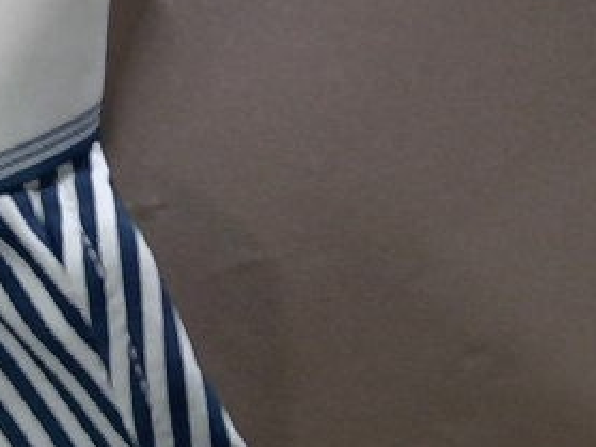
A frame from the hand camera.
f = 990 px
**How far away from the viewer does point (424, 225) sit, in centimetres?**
~17.0 centimetres

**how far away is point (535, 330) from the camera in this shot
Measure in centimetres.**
~16.7 centimetres

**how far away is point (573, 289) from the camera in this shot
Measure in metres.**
~0.168 metres

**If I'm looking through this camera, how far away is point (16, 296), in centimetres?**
~15.8 centimetres

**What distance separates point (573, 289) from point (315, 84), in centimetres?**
~5.4 centimetres

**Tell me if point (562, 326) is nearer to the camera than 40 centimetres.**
Yes

